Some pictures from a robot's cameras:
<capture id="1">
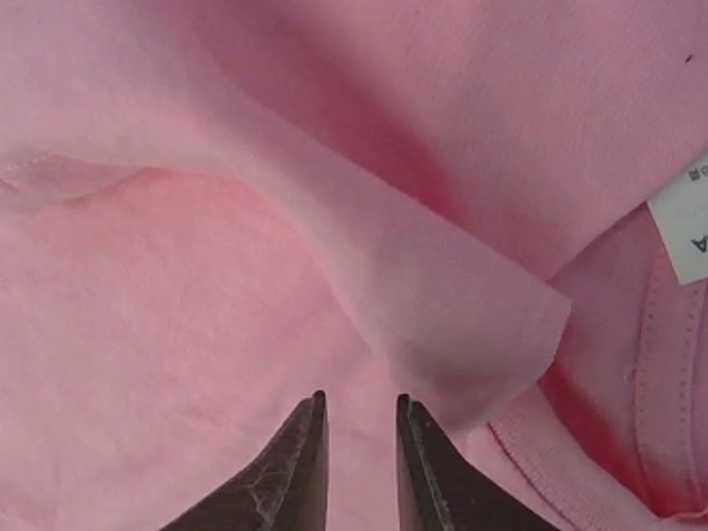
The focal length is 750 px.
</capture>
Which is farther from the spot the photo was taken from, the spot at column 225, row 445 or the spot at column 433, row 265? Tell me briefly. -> The farther one is the spot at column 225, row 445.
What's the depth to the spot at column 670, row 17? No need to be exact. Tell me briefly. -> The depth is 13 centimeters.
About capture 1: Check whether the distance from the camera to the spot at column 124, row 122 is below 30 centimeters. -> yes
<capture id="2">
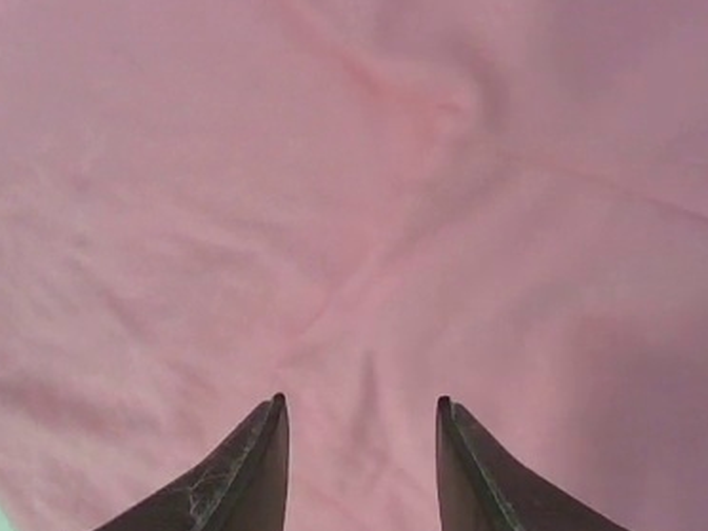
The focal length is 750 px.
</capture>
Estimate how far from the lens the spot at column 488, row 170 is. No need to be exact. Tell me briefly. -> About 20 centimeters.
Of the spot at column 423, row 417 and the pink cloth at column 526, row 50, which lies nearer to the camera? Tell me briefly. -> The pink cloth at column 526, row 50, I think.
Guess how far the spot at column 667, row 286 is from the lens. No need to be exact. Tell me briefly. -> Around 19 centimeters.
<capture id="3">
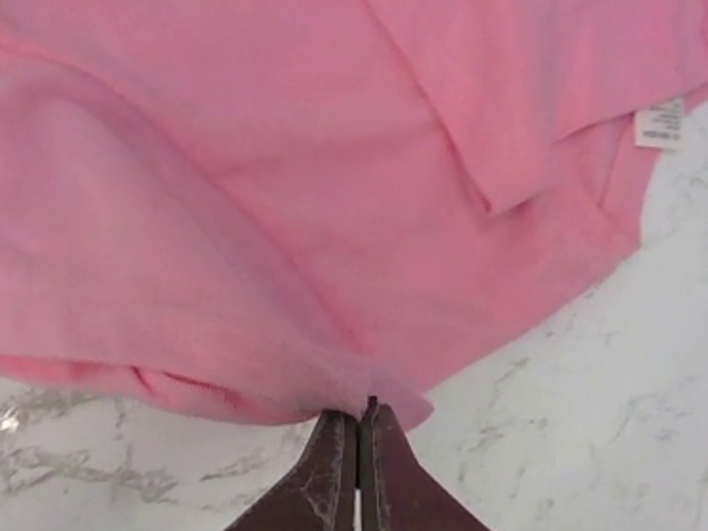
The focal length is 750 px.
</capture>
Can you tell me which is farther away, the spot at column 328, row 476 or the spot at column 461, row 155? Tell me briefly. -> Probably the spot at column 461, row 155.
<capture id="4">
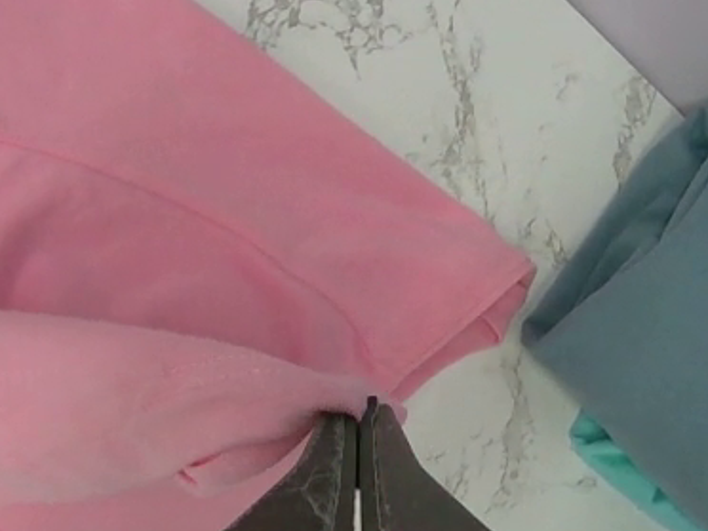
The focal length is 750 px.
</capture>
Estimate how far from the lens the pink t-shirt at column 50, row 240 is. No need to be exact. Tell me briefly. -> The depth is 29 centimeters.
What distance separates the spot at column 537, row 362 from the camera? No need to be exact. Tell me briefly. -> About 36 centimeters.
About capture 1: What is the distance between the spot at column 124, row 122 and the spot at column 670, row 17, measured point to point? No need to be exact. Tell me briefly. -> That's roughly 10 centimeters.
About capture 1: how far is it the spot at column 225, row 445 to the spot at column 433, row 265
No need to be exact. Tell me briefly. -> It comes to 10 centimeters.
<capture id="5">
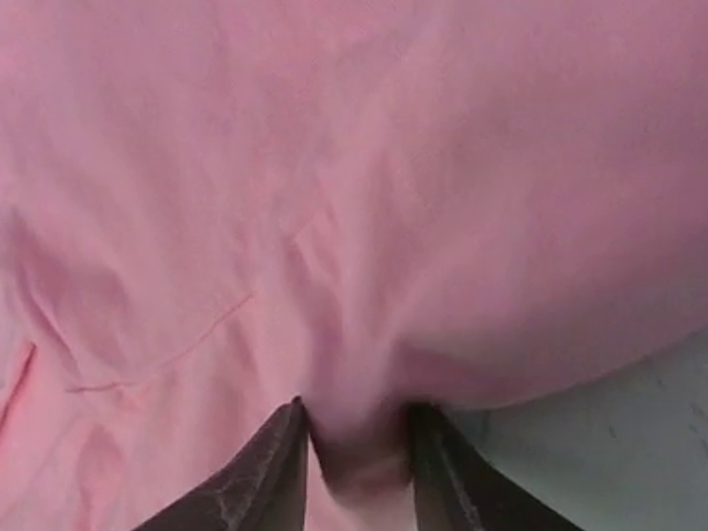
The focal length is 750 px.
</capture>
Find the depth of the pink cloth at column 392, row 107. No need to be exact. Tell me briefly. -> Approximately 14 centimeters.
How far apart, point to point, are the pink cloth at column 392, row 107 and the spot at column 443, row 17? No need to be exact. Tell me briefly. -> Estimated: 2 centimeters.
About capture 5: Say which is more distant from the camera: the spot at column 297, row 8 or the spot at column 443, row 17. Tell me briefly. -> The spot at column 297, row 8 sits farther back.
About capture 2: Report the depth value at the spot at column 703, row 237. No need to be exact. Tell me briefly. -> The spot at column 703, row 237 sits about 18 centimeters away.
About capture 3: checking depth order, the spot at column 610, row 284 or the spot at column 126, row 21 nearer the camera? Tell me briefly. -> The nearer one is the spot at column 126, row 21.
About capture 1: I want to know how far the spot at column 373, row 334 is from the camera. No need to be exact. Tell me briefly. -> The spot at column 373, row 334 sits about 15 centimeters away.
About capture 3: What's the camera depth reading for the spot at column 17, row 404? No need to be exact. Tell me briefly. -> 26 centimeters.
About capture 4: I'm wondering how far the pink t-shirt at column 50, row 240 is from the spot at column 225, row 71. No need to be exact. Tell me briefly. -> Estimated: 10 centimeters.
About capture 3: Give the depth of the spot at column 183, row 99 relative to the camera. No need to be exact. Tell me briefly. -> Looks like 28 centimeters.
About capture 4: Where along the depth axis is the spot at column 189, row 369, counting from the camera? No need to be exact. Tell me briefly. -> The depth is 16 centimeters.
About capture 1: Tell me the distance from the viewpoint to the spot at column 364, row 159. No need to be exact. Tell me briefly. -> Roughly 16 centimeters.
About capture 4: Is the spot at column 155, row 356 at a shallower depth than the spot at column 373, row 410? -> no
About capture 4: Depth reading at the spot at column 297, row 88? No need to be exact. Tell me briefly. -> 33 centimeters from the camera.
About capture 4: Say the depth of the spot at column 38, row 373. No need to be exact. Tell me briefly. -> Its depth is about 17 centimeters.
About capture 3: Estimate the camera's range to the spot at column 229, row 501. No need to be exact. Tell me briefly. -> Somewhere near 29 centimeters.
